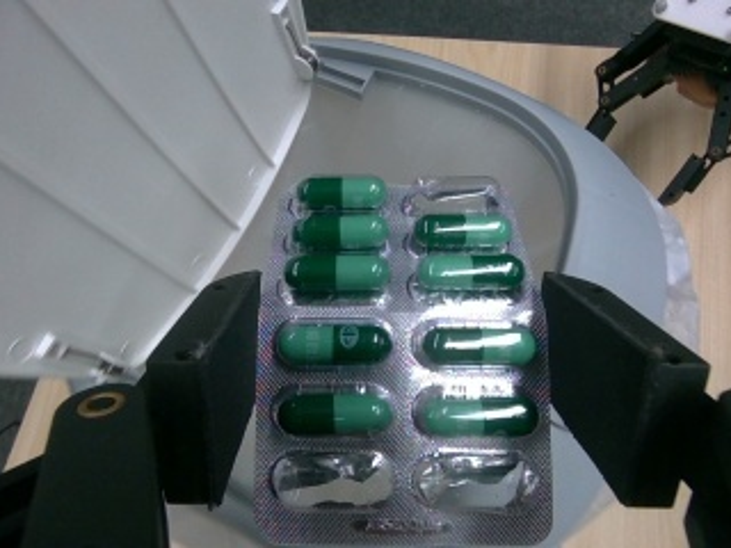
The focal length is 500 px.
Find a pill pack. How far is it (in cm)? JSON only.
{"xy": [405, 444], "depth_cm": 7.9}
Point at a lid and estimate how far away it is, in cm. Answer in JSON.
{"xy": [85, 126], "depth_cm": 14.0}
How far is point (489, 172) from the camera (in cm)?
21.0
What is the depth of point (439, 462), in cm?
7.9
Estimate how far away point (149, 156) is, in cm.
16.4
